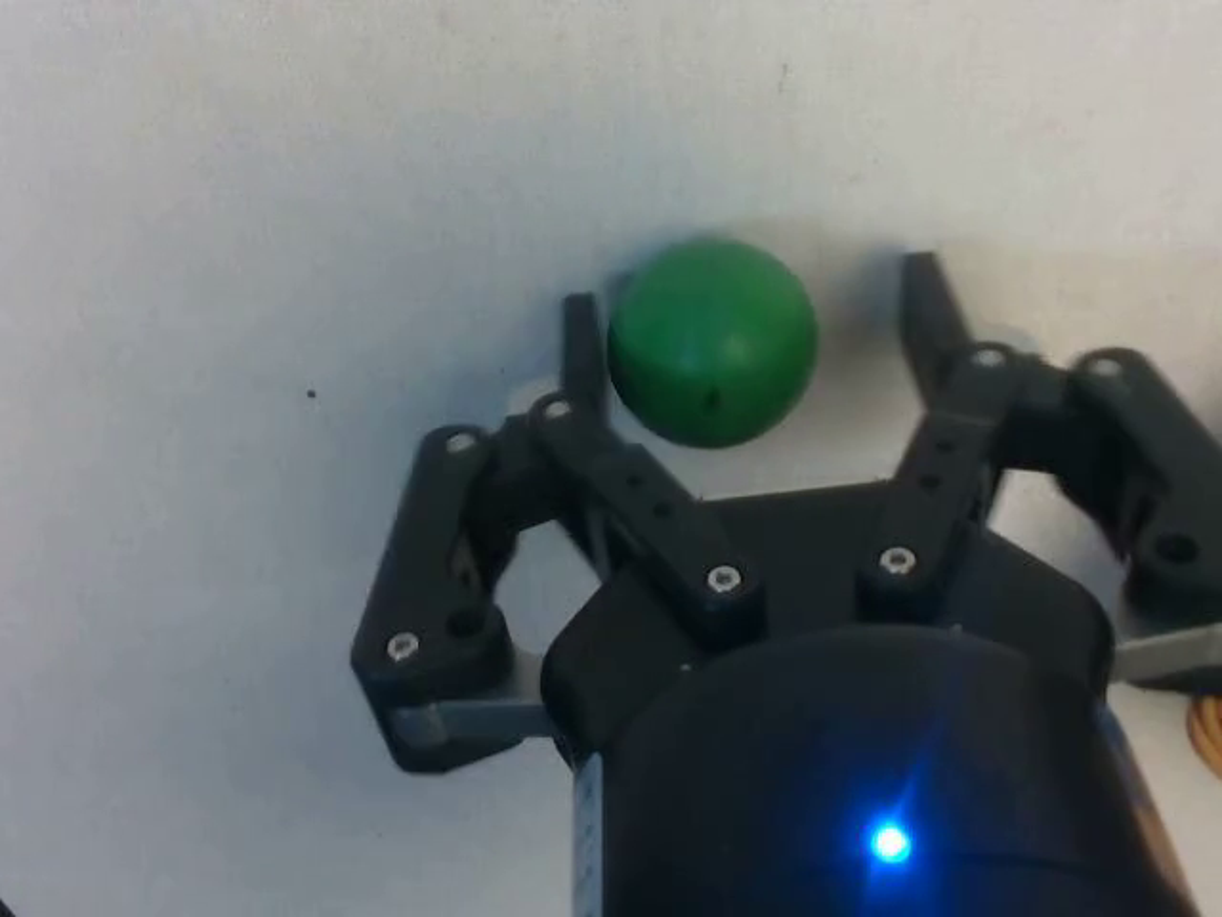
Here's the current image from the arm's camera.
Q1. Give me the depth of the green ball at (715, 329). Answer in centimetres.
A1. 22.2 centimetres

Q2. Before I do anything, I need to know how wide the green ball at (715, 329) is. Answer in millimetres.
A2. 42 millimetres

